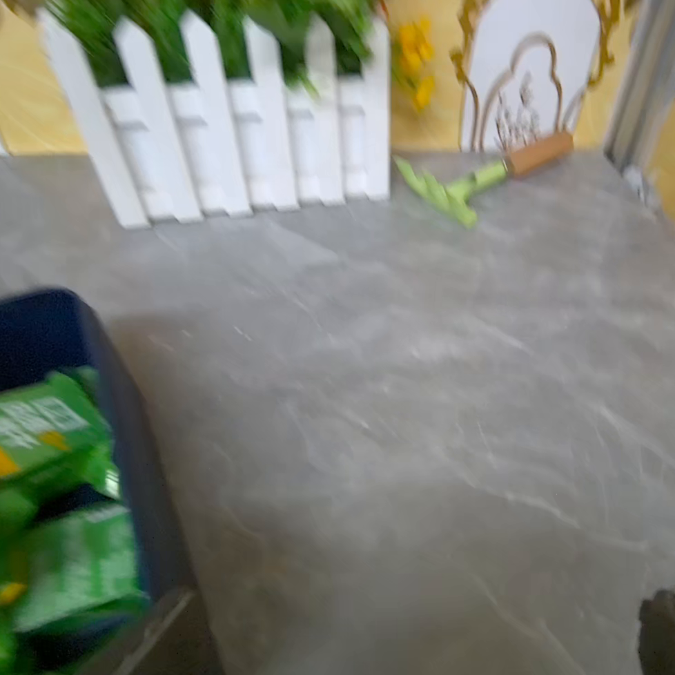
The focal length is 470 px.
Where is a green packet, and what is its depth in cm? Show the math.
Position in the image: (82, 546)
Edges: (59, 518), (81, 617)
Apparent size = √((81 - 59)² + (617 - 518)²) = 101 px
Actual size ≈ 3.4 cm
Depth = focal length · actual size / apparent size = 470 · 3.4 / 101 = 15.8 cm
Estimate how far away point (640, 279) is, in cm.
33.3
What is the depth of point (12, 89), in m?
0.410
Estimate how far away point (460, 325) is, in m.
0.291
